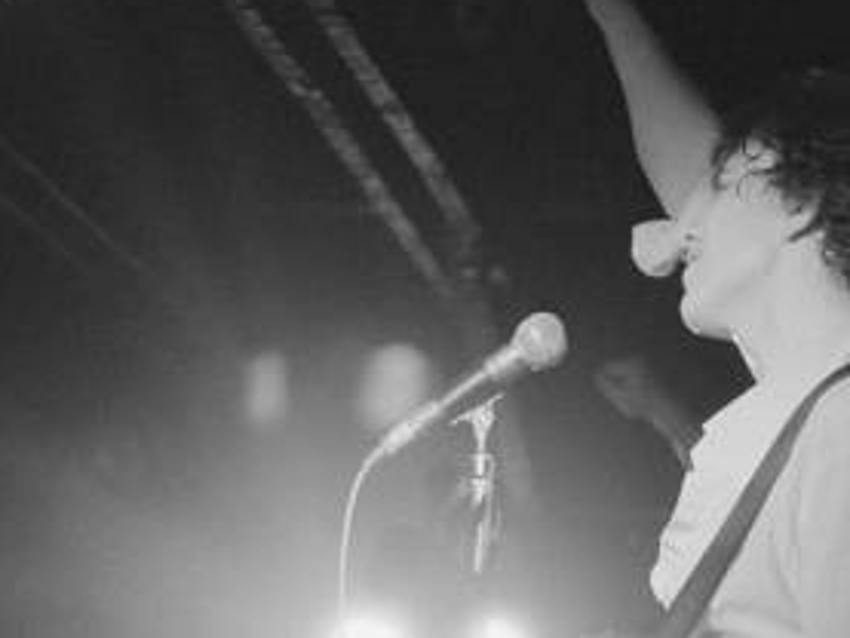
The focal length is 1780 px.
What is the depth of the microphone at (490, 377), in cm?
255.5
